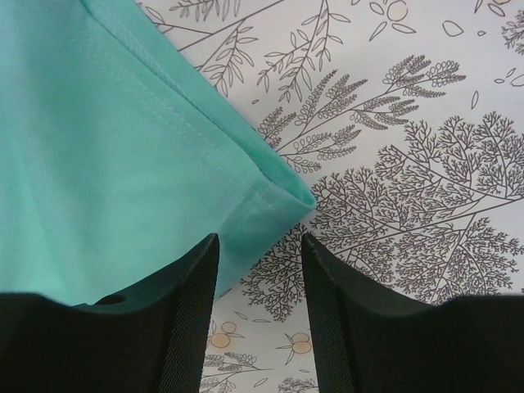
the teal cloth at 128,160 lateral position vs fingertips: 6.3 cm to the left
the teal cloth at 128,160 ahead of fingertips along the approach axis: 3.3 cm
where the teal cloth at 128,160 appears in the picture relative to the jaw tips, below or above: above
